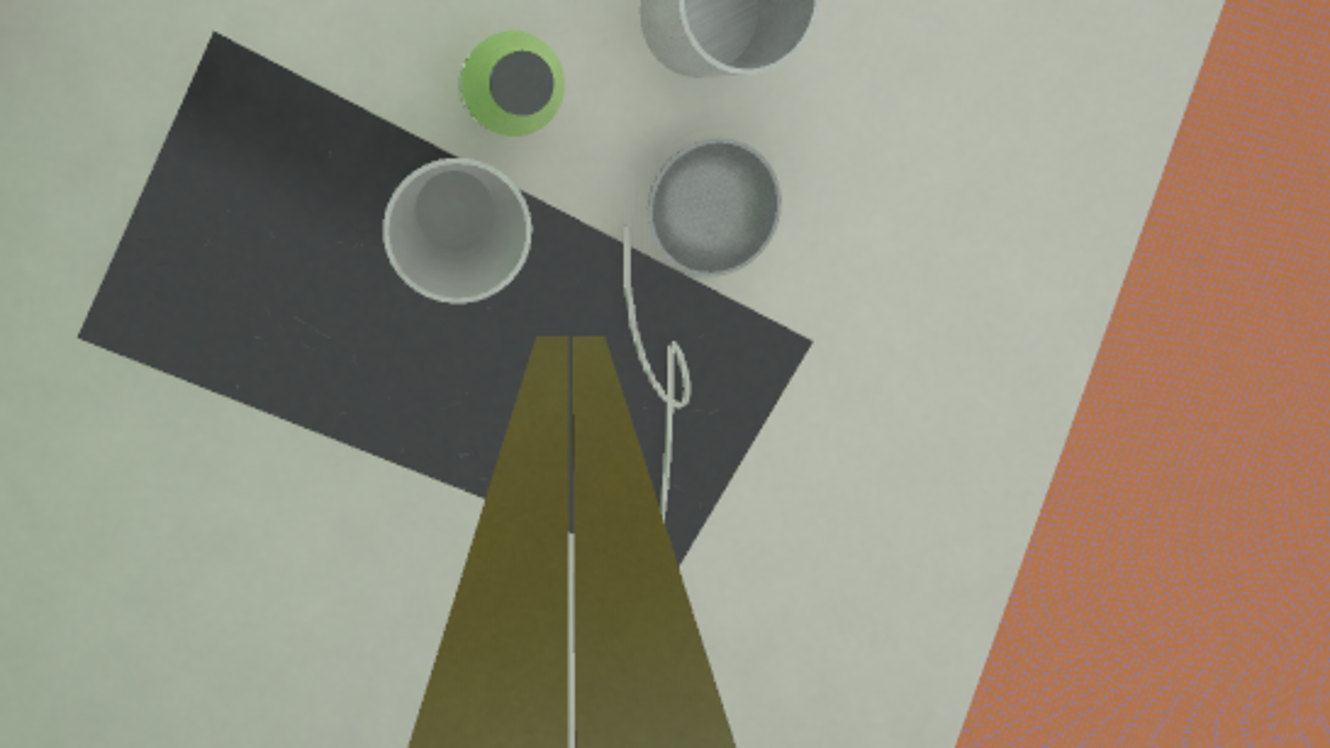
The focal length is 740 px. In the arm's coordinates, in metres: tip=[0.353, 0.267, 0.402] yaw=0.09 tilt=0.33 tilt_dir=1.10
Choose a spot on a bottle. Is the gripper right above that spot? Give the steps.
Bottle: at (512, 84)
Where the gripper would land: (481, 186)
Error right in the image ≈ 0.010 m
Error up in the image ≈ 0.063 m
Image right, in the arm's axes = (cos(yaw), sin(yaw)) = (cos(0.09), sin(0.09)) = (0.996, 0.090)
Image up, in the arm's axes = (-sin(yaw), cos(yaw)) = (-0.090, 0.996)
Move = error right · image right + error up · image up = 0.010 · (0.996, 0.090) + 0.063 · (-0.090, 0.996) = (0.004, 0.064) m
Goal = tip + move = (0.353, 0.267) + (0.004, 0.064) = (0.357, 0.331) m
Length of the move = √(0.004² + 0.064²) = 0.064 m
Lined up (within 0.02 m)? 0.064 ≥ 0.02, so no
